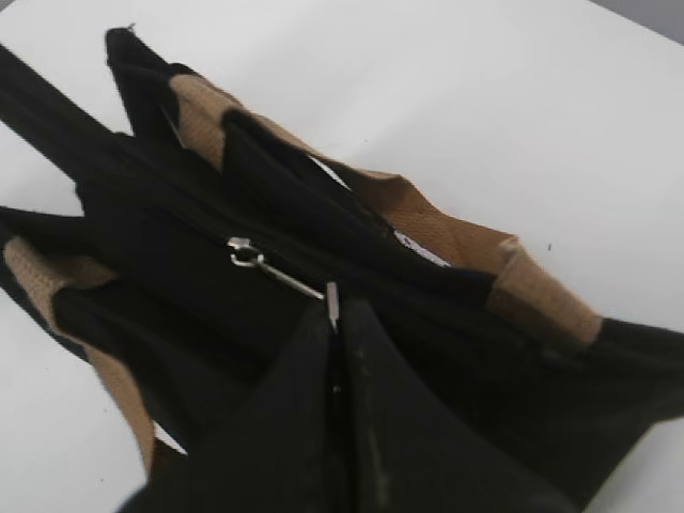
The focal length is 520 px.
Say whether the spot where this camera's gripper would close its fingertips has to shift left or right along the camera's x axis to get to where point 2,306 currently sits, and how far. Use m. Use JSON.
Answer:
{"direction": "left", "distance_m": 0.251}

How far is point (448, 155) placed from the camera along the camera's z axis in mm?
341

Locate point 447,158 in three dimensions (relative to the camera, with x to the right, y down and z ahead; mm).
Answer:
(67, -51, 341)

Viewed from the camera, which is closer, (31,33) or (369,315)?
(369,315)

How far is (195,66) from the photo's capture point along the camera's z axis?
42.0 cm

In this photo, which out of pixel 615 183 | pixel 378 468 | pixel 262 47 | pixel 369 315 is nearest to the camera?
pixel 378 468

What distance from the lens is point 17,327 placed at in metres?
0.382

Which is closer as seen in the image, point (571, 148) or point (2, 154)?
point (571, 148)

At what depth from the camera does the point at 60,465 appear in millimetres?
339

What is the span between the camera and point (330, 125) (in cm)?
37.1

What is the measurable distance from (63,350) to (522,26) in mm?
386

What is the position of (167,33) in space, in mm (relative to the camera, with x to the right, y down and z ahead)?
(-147, -169, 439)

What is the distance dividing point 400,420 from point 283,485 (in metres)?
0.021

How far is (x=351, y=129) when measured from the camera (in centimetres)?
36.6

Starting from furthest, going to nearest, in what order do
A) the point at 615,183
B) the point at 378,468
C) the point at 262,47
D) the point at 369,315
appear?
the point at 262,47, the point at 615,183, the point at 369,315, the point at 378,468

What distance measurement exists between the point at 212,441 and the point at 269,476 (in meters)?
0.013

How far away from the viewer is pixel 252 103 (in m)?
0.394

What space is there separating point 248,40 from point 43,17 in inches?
8.50

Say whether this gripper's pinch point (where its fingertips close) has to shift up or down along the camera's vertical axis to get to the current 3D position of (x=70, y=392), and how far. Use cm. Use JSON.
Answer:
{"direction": "down", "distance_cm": 7.9}

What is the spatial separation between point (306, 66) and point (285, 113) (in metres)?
0.041

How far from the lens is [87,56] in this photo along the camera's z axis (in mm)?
453

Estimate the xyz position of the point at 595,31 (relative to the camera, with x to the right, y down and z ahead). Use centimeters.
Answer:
(16.4, -13.4, 34.5)

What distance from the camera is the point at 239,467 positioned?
6.3 cm

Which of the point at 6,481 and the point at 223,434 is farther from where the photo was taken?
the point at 6,481

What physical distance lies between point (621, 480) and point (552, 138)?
194 mm

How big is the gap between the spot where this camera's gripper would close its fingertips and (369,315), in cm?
1.5

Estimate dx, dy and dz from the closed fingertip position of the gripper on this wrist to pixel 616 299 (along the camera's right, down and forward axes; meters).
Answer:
(0.149, 0.009, 0.167)
